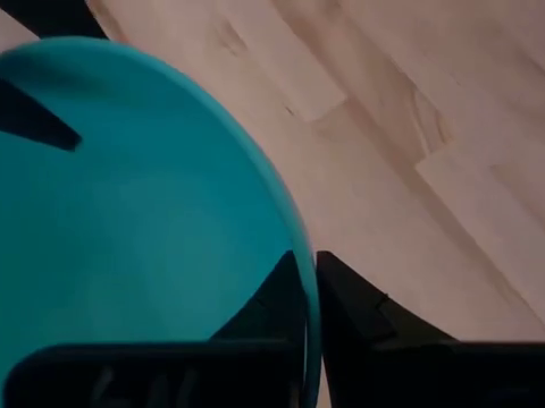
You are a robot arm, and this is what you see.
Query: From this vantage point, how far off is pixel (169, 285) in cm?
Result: 14.7 cm
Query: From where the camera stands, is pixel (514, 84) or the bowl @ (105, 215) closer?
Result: The bowl @ (105, 215)
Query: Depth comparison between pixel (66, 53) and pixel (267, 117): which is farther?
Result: Pixel (267, 117)
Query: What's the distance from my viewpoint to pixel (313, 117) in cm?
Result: 32.4 cm
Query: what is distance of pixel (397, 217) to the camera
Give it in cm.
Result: 29.4 cm
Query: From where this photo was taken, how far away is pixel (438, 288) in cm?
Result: 27.8 cm
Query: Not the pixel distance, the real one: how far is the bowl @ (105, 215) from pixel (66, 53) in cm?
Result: 6.2 cm
